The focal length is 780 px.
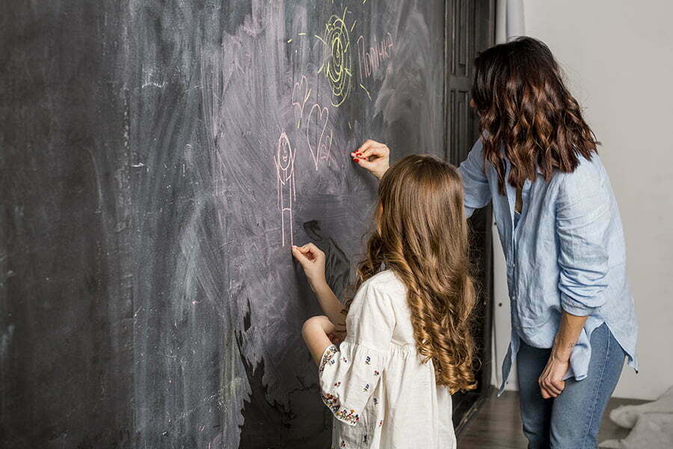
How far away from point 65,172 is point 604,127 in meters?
3.57

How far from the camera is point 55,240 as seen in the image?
3.40 ft

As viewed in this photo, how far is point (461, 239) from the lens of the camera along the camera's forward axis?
5.42ft

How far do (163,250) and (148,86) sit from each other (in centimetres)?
27

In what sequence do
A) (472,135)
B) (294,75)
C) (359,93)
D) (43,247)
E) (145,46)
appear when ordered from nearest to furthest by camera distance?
(43,247) → (145,46) → (294,75) → (359,93) → (472,135)

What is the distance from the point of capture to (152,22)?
125cm

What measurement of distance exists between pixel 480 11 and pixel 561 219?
7.71 feet

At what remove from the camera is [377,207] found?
5.44 feet

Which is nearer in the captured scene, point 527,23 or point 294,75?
point 294,75

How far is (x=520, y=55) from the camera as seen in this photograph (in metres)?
1.83

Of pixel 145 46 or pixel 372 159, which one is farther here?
pixel 372 159

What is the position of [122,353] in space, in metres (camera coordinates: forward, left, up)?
(1.20, 0.33, -0.20)

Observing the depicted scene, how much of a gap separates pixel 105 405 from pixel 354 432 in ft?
1.89

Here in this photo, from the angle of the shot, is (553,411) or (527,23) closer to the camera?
(553,411)

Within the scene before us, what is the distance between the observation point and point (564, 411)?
1886 mm

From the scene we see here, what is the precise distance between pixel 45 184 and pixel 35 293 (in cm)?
14

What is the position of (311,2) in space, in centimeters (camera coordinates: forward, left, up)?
(184, 6, 53)

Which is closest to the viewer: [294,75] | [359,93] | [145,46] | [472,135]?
[145,46]

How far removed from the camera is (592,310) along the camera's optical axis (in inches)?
71.2

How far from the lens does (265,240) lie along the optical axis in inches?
64.8

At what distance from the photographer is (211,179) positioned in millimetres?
1437

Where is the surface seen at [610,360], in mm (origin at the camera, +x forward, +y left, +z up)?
(1894, -668, -331)

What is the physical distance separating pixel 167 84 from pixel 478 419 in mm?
2991
